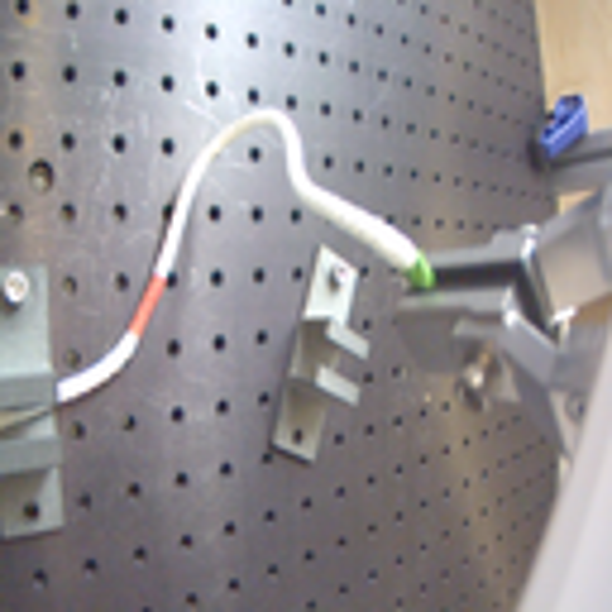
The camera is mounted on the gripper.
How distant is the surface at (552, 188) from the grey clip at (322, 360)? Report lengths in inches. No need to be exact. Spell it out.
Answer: Twelve inches
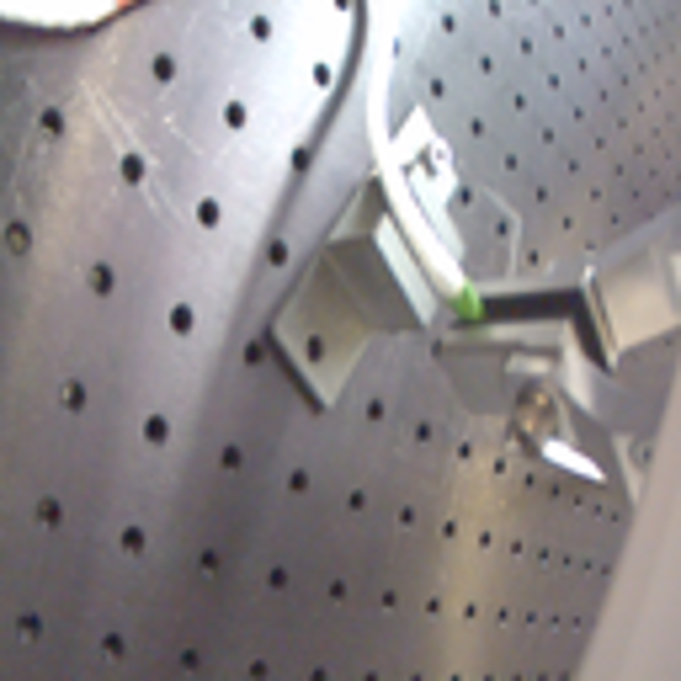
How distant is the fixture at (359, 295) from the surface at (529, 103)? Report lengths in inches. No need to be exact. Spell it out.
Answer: Five inches
